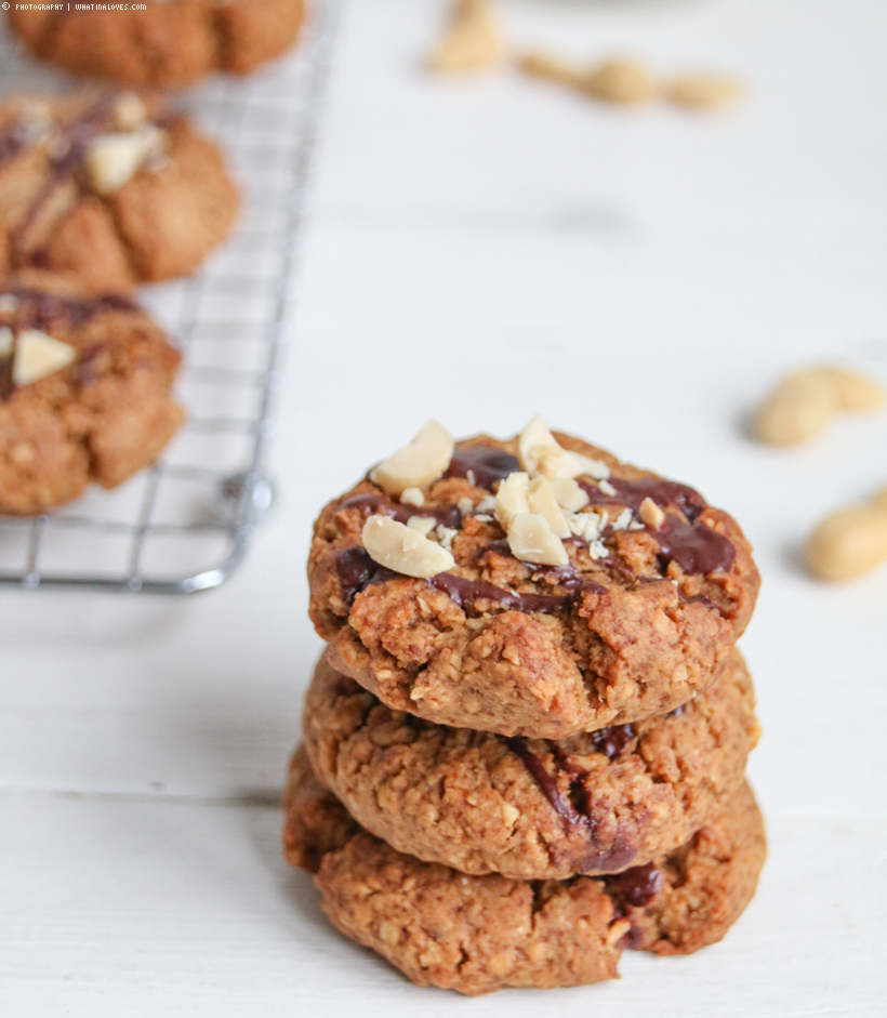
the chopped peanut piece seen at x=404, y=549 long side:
0.013 m
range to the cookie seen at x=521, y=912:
0.254 m
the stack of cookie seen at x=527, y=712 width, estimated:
0.060 m
